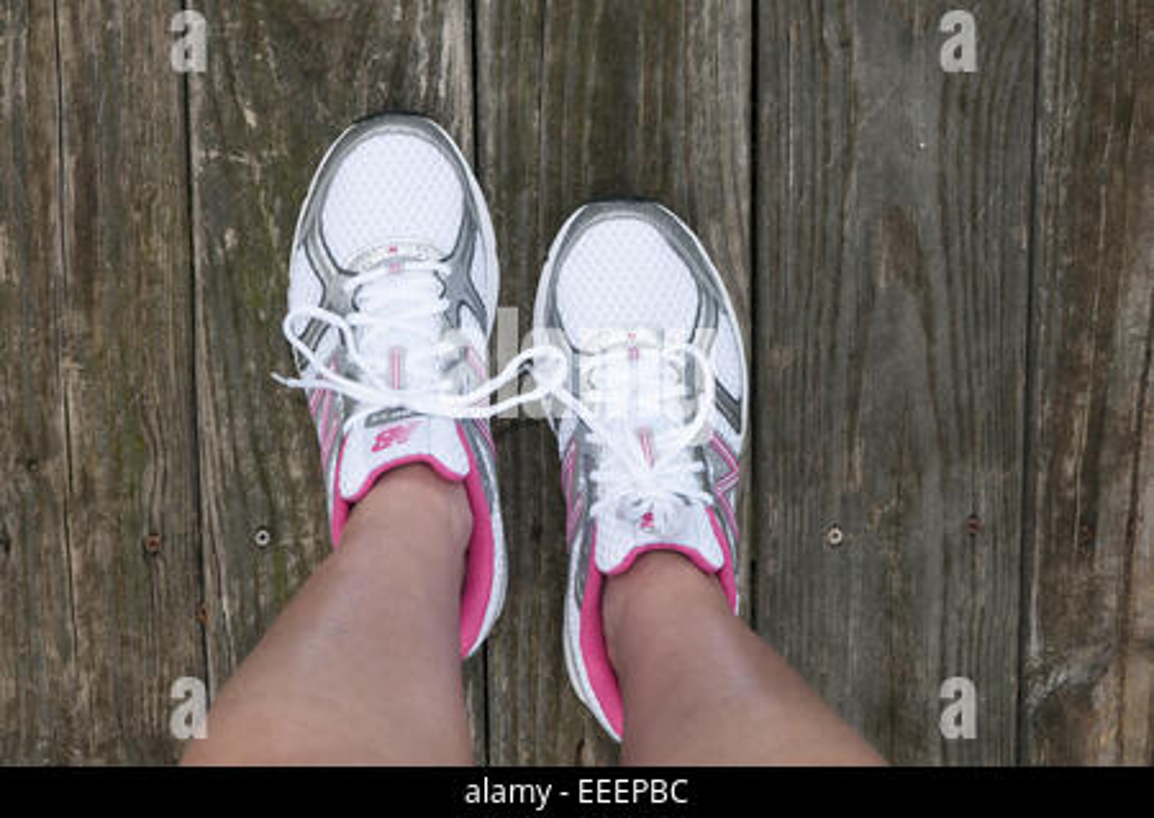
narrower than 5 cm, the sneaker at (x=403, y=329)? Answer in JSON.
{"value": false}

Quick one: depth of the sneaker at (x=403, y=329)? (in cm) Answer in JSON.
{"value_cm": 68.9}

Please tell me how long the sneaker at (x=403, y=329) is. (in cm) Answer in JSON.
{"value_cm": 26.0}

